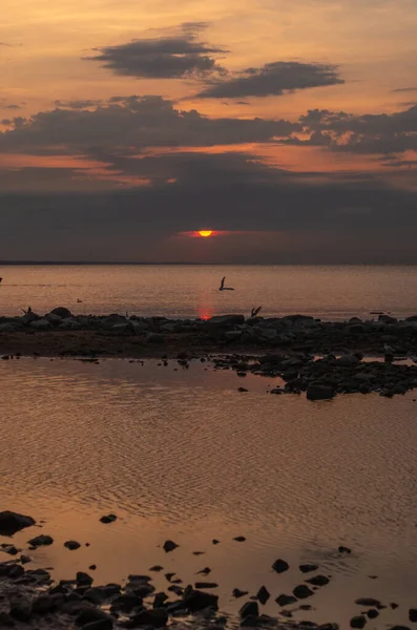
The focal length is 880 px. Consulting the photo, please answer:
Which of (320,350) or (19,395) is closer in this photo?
(19,395)

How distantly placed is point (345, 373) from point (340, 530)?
20.0 metres

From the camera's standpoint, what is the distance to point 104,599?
10.9 metres

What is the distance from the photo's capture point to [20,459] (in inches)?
744

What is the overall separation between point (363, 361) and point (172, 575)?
2785cm

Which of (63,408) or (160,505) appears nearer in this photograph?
(160,505)

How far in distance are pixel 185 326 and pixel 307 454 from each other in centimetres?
3550

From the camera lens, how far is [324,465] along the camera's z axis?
18.7 metres

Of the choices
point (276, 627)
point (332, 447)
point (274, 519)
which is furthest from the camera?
point (332, 447)

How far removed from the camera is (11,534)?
13648mm

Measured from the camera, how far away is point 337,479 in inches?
689

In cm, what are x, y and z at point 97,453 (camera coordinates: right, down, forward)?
(-251, 311, 1980)

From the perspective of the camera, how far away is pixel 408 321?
192ft

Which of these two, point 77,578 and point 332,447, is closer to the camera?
point 77,578

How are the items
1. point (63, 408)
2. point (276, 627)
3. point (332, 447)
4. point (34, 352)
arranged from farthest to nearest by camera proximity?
point (34, 352), point (63, 408), point (332, 447), point (276, 627)

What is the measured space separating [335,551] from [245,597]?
2.36 metres

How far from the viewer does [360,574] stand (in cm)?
1200

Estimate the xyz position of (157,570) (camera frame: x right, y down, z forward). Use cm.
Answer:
(-71, 352, 1209)

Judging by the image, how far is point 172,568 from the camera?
12234 mm

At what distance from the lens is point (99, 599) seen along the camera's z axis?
426 inches

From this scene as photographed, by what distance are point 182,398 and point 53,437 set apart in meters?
7.58

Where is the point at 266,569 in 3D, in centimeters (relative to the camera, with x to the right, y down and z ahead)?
(80, 353, 1218)

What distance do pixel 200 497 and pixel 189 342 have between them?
1226 inches
